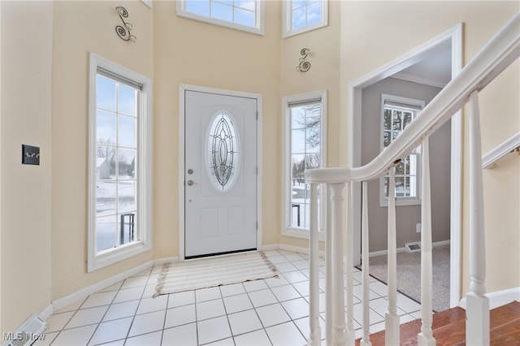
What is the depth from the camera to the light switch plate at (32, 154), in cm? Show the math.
Opposite edges: (30, 145), (30, 165)
Actual span across the view ≈ 13.1 cm
Apparent span = 165 − 145 = 20 px
Focal length ≈ 240 px
Distance from the camera = focal length × actual span ÷ apparent span = 240 × 13.1 ÷ 20 = 157.2 cm
